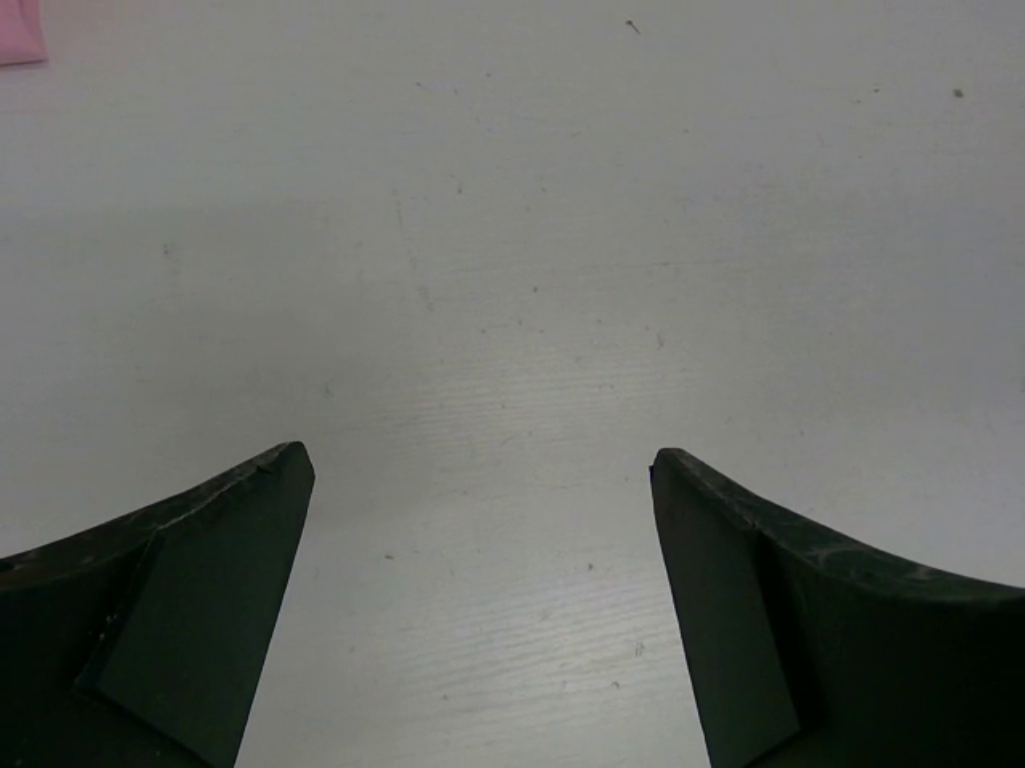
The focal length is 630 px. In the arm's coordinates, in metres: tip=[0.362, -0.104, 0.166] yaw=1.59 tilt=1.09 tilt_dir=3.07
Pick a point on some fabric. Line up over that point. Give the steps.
Fabric: pixel (29, 47)
Going straight down, the gripper lands at: (433, 488)
Offset right in the image: about -0.191 m
Offset up in the image: about 0.198 m
Image right, in the arm's axes = (cos(yaw), sin(yaw)) = (cos(1.59), sin(1.59)) = (-0.019, 1.000)
Image up, in the arm's axes = (-sin(yaw), cos(yaw)) = (-1.000, -0.019)
Move = offset right * image right + offset up * image up = -0.191 * (-0.019, 1.000) + 0.198 * (-1.000, -0.019) = (-0.194, -0.195) m
New position = tip + move = (0.362, -0.104) + (-0.194, -0.195) = (0.168, -0.299) m
Length of the move = sqrt((-0.194)^2 + (-0.195)^2) = 0.275 m
Lined up before the move (within 0.02 m)? 0.275 >= 0.02, so no
